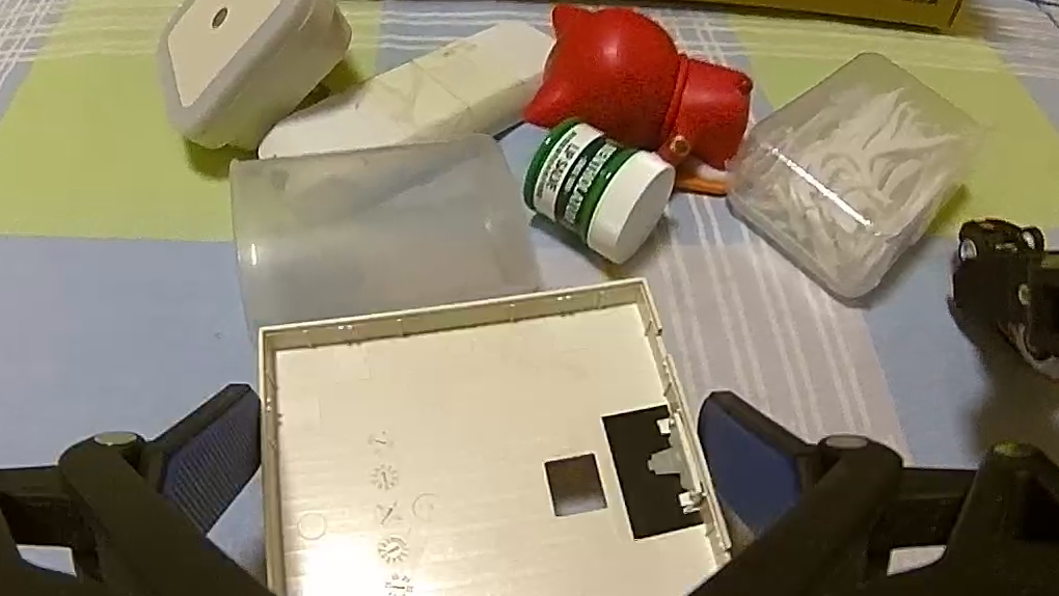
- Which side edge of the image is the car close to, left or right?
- right
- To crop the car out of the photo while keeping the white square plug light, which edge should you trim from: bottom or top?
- bottom
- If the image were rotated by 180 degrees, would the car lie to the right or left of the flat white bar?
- left
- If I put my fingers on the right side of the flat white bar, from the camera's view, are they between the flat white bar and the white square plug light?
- no
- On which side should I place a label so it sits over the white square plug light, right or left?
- left
